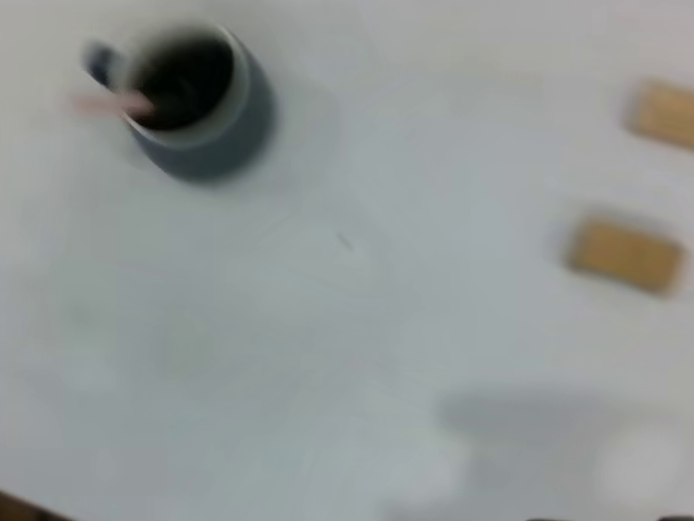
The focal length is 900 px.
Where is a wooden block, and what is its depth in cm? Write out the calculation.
Location: (637, 257)
Edges: (620, 279), (635, 231)
Apparent size = sqrt((635 - 620)^2 + (279 - 231)^2) = 50 px
Actual size: about 3.1 cm
Depth = focal length * actual size / apparent size = 900 * 3.1 / 50 = 55.8 cm
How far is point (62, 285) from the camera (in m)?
0.66
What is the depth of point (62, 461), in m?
0.64
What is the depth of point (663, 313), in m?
0.57
